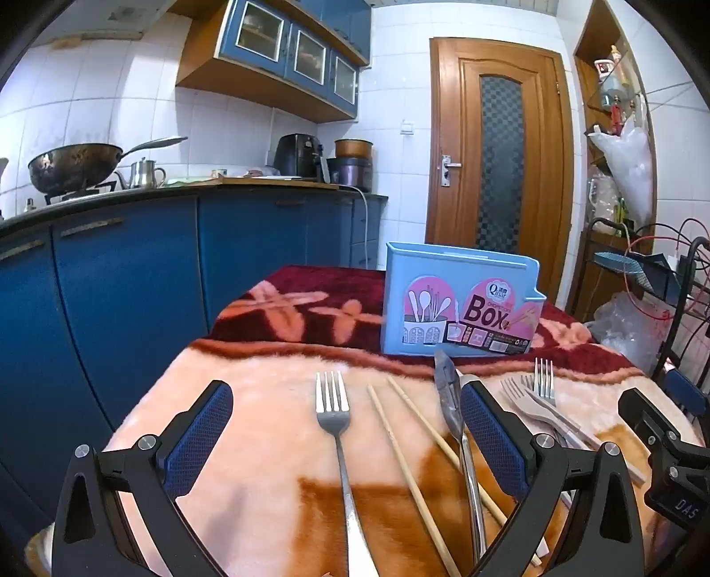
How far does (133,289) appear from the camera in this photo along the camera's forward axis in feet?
1.543

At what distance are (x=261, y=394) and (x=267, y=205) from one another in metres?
0.728

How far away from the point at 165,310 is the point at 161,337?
6.7cm

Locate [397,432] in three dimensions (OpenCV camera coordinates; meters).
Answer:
(0.034, 0.089, 0.172)

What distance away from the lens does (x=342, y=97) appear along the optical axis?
1.275 meters

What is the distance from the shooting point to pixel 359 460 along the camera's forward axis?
15.0 cm

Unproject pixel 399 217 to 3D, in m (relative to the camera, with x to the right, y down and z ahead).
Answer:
(0.308, -0.527, 1.595)

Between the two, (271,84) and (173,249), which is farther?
(271,84)

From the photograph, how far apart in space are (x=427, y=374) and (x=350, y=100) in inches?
68.19

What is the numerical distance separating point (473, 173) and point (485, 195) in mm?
135

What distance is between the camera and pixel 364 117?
1467 millimetres

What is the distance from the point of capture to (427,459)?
150 mm

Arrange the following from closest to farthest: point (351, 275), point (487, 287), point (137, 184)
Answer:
1. point (487, 287)
2. point (351, 275)
3. point (137, 184)

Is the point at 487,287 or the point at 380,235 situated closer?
the point at 487,287

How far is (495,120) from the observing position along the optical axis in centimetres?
109.6

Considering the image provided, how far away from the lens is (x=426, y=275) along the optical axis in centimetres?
24.5

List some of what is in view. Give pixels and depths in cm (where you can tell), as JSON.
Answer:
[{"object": "steel knife", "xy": [457, 417]}, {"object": "wooden door", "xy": [497, 151], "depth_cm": 115.9}, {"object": "steel fork", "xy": [334, 420], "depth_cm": 18.1}]

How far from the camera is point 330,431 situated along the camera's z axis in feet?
0.561
